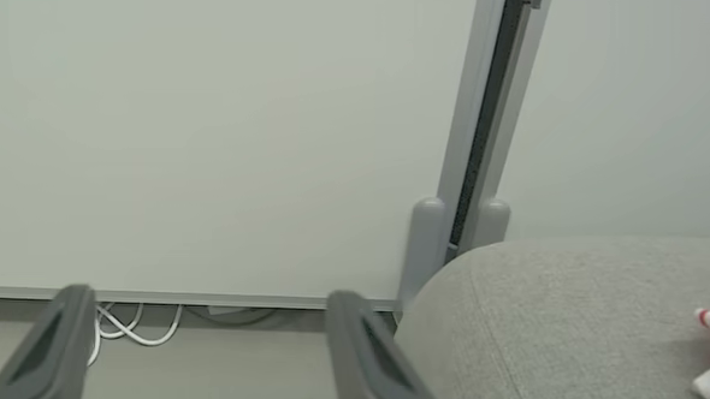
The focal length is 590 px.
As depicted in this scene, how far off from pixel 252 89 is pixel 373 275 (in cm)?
30.5

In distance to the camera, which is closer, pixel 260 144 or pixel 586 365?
pixel 586 365

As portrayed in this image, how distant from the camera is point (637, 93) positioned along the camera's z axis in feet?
2.435

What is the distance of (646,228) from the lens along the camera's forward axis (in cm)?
83.1

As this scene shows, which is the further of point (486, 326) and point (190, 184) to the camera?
point (190, 184)

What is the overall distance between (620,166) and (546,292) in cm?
42.6

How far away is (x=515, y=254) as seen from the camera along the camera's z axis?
0.474m

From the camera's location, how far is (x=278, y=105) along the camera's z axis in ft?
2.295

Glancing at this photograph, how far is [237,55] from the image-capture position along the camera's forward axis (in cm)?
66.7

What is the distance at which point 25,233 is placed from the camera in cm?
72.4

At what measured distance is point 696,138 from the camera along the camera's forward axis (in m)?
0.775

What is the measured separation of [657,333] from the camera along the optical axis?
1.207 feet

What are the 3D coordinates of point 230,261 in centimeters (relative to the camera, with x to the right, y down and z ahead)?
(-16.7, 8.2, 78.5)

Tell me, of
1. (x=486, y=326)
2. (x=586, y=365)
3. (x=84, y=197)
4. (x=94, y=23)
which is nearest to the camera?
(x=586, y=365)

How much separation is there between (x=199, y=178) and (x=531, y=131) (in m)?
0.394

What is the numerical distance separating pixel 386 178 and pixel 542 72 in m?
0.199

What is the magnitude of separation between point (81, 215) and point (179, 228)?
0.435 feet

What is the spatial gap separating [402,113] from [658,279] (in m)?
0.365

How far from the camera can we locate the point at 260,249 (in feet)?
2.567

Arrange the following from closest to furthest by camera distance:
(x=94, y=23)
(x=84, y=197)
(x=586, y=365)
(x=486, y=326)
(x=586, y=365) → (x=486, y=326) → (x=94, y=23) → (x=84, y=197)

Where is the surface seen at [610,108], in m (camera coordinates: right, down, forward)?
(0.278, -0.098, 0.750)

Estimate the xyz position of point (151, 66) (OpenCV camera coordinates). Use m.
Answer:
(-0.229, -0.153, 0.656)

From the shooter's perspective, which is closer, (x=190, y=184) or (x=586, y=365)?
(x=586, y=365)
